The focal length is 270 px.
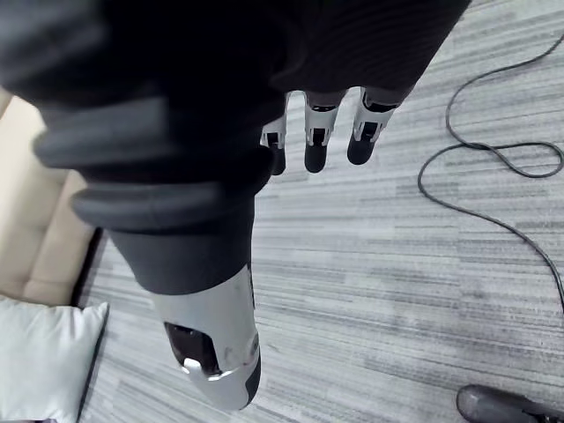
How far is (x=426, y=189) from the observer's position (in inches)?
24.90

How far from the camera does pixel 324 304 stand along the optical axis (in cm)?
65.7

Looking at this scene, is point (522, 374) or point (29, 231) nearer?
point (522, 374)

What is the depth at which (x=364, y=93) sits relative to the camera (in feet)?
0.39

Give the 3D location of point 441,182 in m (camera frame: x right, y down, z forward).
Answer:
(0.387, -0.090, 0.620)

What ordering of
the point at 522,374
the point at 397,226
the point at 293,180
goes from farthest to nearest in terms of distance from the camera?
the point at 293,180 > the point at 397,226 > the point at 522,374

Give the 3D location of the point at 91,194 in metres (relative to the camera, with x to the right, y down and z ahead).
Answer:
(-0.037, -0.005, 0.053)

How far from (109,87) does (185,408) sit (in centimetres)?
89.9

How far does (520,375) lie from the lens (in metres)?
0.46

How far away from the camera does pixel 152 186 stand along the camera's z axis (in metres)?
0.05

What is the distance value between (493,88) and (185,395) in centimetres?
112.0

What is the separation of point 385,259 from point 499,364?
0.27 meters

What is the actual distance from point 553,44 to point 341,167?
1.840 ft

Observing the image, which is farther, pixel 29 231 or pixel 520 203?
pixel 29 231

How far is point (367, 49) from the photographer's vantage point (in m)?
0.07

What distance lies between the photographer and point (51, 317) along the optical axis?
3.200 ft

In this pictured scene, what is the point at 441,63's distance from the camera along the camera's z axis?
0.72 meters

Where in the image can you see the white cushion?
(39, 356)
